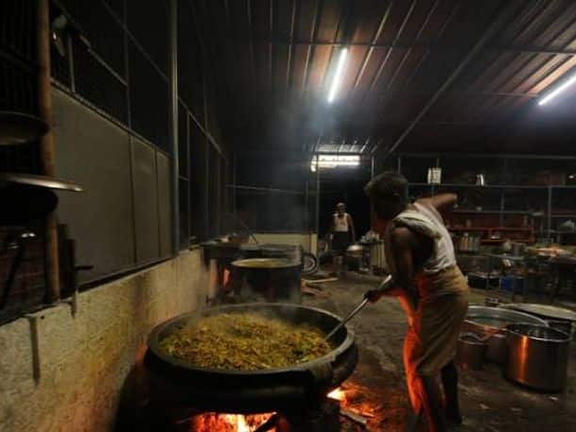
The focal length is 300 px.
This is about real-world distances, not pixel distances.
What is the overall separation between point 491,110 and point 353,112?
3530mm

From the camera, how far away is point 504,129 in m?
9.37

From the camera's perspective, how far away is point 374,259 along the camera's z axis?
33.3 feet

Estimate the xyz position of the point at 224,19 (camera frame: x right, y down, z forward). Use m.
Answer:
(-1.01, -3.09, 4.68)

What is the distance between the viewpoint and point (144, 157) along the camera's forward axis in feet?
8.96

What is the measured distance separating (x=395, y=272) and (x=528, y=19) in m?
5.24

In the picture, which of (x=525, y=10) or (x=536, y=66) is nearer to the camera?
(x=525, y=10)

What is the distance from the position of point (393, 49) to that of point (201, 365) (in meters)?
5.93

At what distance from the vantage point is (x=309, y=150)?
35.2 feet

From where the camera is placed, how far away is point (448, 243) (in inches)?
102

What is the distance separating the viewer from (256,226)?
10.2 meters

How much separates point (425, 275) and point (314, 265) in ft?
17.5

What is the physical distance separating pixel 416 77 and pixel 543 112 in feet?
14.5

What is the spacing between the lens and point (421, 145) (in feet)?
33.1

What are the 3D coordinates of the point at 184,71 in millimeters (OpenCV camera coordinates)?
(-1495, -2084, 4264)

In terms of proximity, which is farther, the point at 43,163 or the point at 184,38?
the point at 184,38

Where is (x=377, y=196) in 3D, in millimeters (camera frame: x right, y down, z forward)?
(752, -169, 2602)

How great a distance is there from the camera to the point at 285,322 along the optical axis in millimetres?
2684

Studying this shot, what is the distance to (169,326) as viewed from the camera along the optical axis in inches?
85.3

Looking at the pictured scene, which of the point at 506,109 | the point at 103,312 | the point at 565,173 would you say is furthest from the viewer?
the point at 565,173

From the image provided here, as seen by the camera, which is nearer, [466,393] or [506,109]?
[466,393]

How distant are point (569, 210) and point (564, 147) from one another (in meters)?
2.13

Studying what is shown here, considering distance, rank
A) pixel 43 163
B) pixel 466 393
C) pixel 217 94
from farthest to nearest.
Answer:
1. pixel 217 94
2. pixel 466 393
3. pixel 43 163
